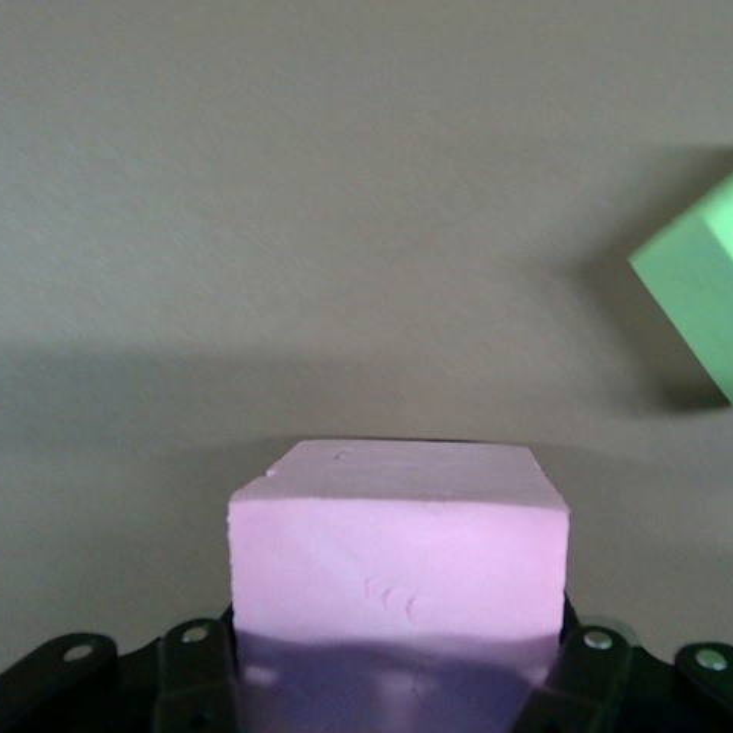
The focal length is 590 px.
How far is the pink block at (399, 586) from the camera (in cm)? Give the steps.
Real size ≈ 6.1 cm
Edge pixels: (232, 586), (564, 586)
Size in the image = 564 − 232 = 332 px
Depth = focal length × real size ÷ size in the image = 590 × 6.1 ÷ 332 = 10.8 cm
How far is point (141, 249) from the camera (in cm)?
18.0
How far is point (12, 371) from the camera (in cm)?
18.2
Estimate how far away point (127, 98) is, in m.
0.177
